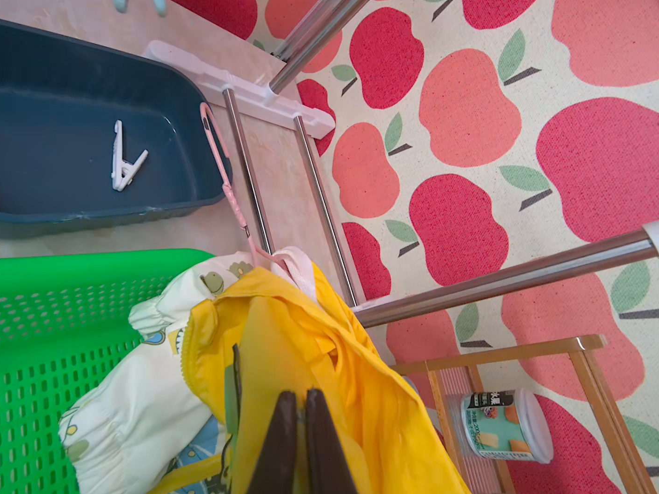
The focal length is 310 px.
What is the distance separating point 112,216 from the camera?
24.0 cm

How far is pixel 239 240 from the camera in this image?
16.51 inches

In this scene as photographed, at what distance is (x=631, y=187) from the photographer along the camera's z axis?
44.1 cm

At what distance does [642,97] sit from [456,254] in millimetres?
290

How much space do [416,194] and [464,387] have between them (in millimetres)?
302

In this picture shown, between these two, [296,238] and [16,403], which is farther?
[296,238]

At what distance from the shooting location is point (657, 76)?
1.383ft

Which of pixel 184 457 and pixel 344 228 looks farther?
pixel 344 228

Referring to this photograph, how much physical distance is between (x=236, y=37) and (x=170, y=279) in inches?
20.43

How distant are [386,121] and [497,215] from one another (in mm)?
253

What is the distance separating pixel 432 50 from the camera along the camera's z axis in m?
0.560

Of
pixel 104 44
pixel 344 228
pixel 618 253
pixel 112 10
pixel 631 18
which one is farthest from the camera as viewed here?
pixel 344 228

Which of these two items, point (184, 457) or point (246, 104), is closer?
point (184, 457)

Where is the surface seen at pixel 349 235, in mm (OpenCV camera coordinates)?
(38, -24, 670)

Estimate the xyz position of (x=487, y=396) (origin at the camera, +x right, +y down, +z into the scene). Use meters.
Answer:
(0.186, 0.165, 0.404)

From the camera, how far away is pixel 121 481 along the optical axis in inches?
7.65

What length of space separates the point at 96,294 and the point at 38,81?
0.717ft

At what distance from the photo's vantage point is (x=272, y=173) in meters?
0.523

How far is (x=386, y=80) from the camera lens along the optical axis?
0.608 m

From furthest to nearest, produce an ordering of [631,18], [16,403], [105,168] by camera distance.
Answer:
[631,18], [105,168], [16,403]

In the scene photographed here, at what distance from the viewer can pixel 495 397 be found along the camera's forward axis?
39.7 cm

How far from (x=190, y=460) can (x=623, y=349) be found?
0.534 metres

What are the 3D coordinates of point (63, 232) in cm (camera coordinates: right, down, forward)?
(-24.3, -1.3, 26.0)
